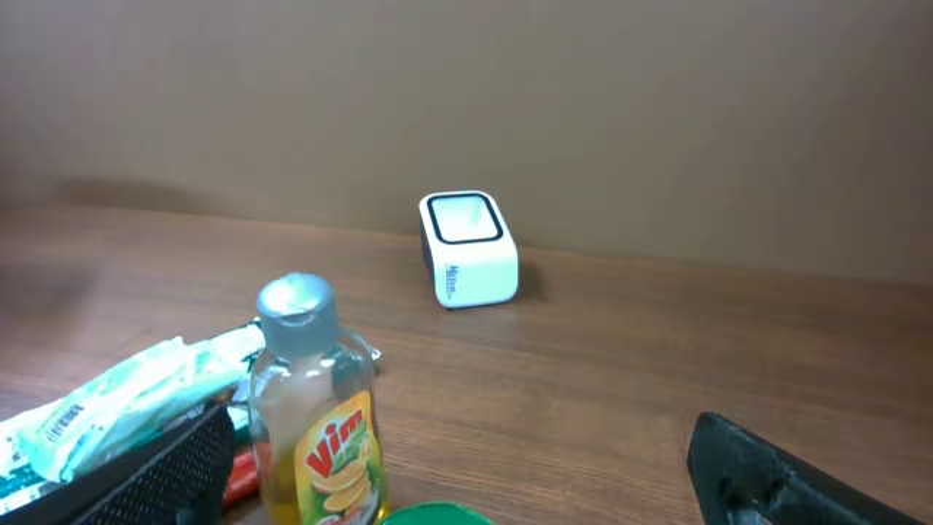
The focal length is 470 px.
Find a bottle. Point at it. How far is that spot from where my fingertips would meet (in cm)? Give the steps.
Where the fingertips would meet: at (460, 434), depth ≈ 9.5 cm
Bottle: at (312, 416), depth ≈ 20.1 cm
Forward = object depth - fingertip depth = 20.1 - 9.5 = 10.6 cm
Right of the fingertips ≈ -6.3 cm
Down from the fingertips ≈ 3.1 cm
Straight-line distance = sqrt(forward^2 + right^2 + down^2) = sqrt(10.6^2 + (-6.3)^2 + 3.1^2) = 12.7 cm
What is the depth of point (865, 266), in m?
0.547
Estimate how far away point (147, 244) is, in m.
0.650
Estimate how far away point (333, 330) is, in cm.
20.1
